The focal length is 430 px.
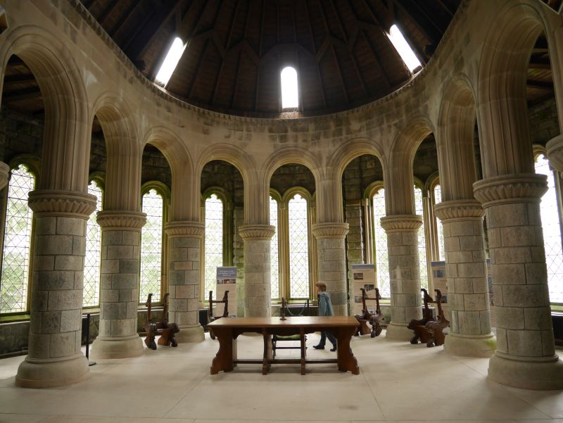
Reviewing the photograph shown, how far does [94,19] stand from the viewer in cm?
841

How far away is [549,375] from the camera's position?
619 centimetres

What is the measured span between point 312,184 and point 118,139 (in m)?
7.93

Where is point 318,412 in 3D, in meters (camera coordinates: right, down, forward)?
(0.47, 2.54, 5.44)

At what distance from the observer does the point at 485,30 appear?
719 cm

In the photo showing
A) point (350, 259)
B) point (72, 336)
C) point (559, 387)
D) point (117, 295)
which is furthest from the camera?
point (350, 259)

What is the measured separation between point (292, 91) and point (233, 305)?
701 centimetres

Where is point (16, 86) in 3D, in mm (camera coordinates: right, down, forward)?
(-6508, -3059, 10555)

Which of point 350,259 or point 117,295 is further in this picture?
point 350,259

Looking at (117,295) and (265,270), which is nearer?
(117,295)

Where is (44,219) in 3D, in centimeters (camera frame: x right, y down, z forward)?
(-403, 14, 732)

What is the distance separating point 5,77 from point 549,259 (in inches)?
561

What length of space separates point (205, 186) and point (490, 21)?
36.2 ft

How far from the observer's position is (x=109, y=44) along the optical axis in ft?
29.7

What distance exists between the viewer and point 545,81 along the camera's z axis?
10.9 m

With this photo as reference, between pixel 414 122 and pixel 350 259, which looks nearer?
pixel 414 122

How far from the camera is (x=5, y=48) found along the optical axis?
241 inches

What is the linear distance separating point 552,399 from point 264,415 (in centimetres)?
383

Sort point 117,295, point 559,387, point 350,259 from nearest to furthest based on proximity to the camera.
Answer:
point 559,387, point 117,295, point 350,259

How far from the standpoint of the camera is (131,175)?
10.1 m

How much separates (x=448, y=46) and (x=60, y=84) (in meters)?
7.58

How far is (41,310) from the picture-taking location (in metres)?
7.09

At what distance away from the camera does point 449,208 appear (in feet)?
29.5
